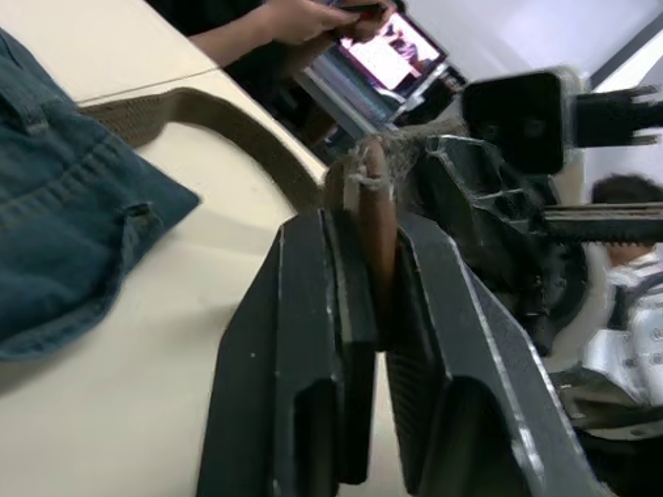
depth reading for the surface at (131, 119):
12.1 inches
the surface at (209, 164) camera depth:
14.5 inches
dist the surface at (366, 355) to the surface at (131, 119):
11.4 inches
